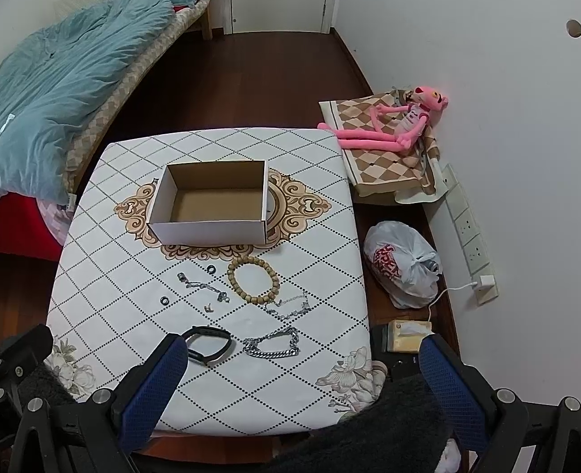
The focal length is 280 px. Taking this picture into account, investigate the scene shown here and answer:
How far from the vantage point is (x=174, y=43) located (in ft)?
6.161

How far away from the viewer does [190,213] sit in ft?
1.533

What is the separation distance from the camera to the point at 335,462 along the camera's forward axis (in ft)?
0.846

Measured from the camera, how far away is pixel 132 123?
1.276m

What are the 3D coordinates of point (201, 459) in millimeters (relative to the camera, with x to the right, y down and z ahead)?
(-274, 649, 591)

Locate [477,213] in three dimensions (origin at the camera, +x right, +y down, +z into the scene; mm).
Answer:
(518, -74, 643)

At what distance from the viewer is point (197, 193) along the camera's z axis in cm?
48.9

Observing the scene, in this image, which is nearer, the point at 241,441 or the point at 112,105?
the point at 241,441

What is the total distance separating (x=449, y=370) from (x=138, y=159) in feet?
2.126

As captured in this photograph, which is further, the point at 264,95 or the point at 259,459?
the point at 264,95

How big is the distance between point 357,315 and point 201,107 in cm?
138.4

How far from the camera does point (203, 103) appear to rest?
1.358 m

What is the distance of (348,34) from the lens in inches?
64.36

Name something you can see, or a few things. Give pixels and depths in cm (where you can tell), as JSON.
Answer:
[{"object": "black watch band", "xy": [208, 344]}, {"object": "thick silver chain", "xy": [271, 344]}, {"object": "wooden bead bracelet", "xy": [253, 279]}, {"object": "thin silver chain", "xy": [289, 304]}, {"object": "white plastic bag", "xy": [401, 262], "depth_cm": 72.9}, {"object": "small chain", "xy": [201, 286]}]

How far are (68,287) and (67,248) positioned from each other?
0.288 ft

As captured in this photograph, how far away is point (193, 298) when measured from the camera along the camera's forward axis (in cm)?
39.4

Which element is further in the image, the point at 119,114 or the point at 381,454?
the point at 119,114

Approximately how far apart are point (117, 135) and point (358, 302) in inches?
58.58
